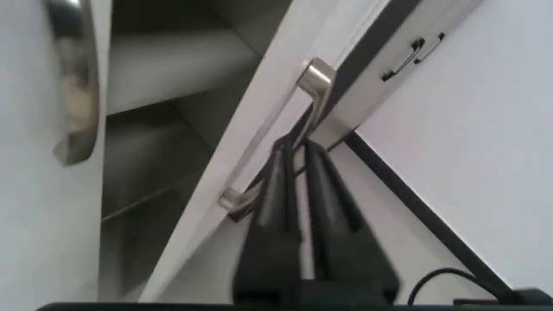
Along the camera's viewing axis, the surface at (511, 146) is 898 millimetres out.
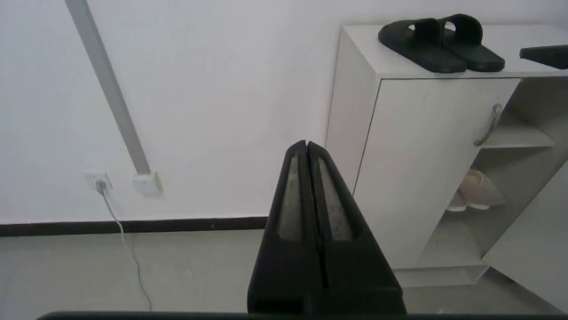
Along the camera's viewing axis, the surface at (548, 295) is 767 millimetres out.
